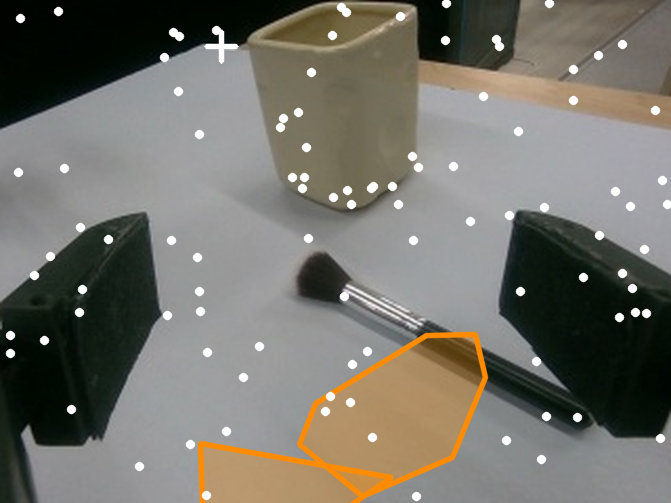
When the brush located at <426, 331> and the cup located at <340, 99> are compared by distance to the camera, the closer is the brush.
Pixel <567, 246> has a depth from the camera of 9 cm.
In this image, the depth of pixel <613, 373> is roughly 8 cm.
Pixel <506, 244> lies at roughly 26 cm from the camera.
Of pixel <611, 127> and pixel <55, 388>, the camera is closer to pixel <55, 388>.
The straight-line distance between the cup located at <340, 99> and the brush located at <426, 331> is 13 cm.
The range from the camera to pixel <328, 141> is 26 cm.
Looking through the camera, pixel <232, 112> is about 46 cm away.
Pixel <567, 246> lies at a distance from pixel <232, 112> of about 42 cm.
